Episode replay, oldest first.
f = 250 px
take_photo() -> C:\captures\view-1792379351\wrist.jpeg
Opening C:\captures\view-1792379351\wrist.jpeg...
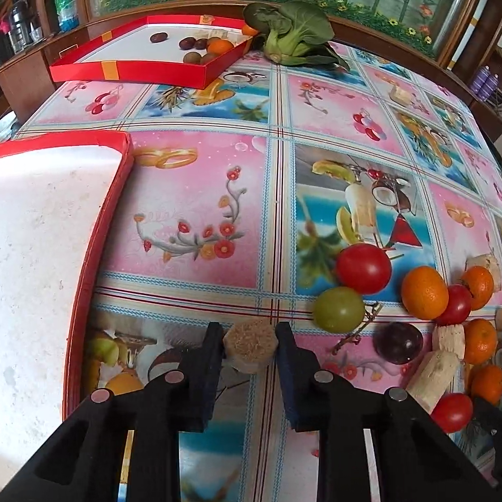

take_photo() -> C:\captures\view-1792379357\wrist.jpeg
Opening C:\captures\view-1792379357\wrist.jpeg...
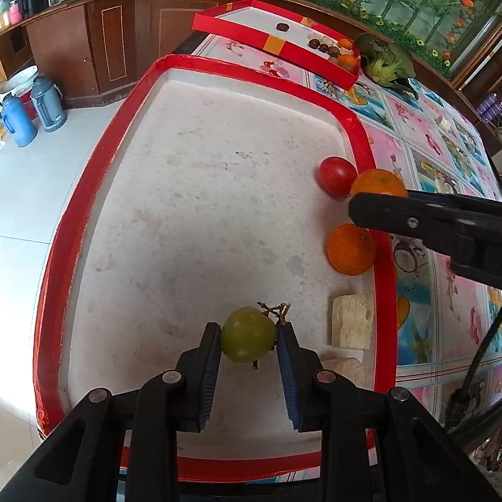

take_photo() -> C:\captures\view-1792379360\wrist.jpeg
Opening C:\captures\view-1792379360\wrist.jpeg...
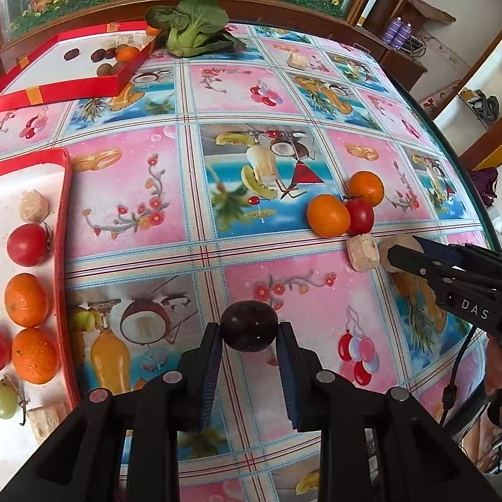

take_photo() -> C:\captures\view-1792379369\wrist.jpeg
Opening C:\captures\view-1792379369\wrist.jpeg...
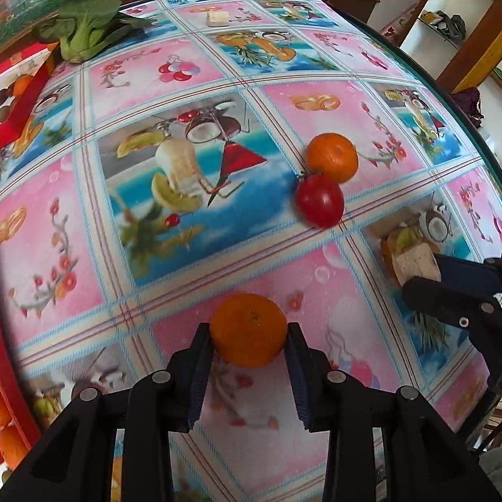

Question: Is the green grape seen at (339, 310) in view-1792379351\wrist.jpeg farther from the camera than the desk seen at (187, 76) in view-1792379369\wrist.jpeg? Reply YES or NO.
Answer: NO.

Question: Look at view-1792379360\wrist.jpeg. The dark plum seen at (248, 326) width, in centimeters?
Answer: 2.7

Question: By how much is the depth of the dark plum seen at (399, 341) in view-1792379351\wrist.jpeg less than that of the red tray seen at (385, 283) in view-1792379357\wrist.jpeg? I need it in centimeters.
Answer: 4.5

